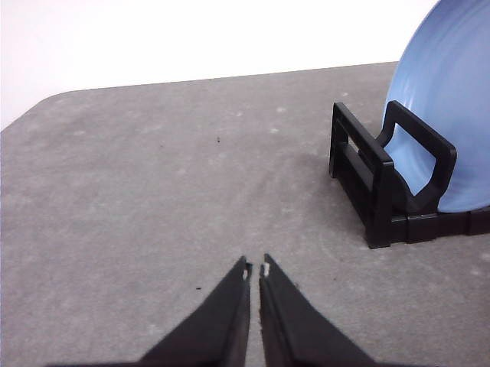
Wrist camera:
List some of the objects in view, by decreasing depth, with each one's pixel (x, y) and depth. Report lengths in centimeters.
1. blue plate: [442, 76], 34.1 cm
2. black dish rack: [390, 213], 26.4 cm

